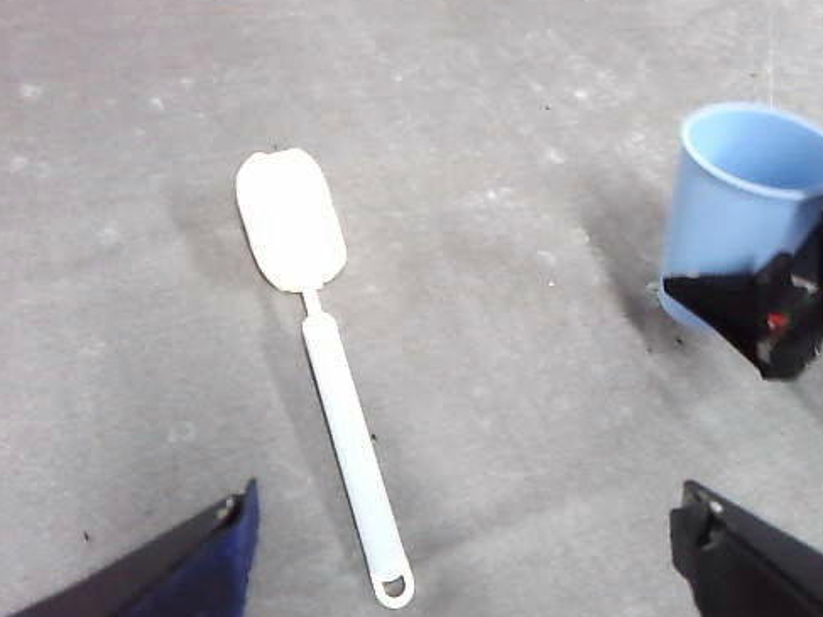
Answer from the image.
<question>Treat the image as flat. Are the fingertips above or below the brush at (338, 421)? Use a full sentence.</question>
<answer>In the image, the fingertips are below the brush at (338, 421).</answer>
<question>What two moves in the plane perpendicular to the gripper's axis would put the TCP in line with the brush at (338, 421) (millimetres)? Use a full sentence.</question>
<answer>Aligning the claw with the brush at (338, 421) in the tool frame takes 69 mm to the left and 103 mm down.</answer>
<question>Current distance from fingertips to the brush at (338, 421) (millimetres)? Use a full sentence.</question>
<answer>The separation between the fingertips and the brush at (338, 421) measures 279 mm.</answer>
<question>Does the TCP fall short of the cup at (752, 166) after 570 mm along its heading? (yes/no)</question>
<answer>No.</answer>
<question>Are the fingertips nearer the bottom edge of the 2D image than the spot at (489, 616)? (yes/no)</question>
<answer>No.</answer>
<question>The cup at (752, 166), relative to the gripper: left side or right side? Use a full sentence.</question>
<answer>From the hand's current position, the cup at (752, 166) is to the right.</answer>
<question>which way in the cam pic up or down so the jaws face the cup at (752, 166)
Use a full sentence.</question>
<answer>Per the wrist feed, pointing the jaws at the cup at (752, 166) needs a move up.</answer>
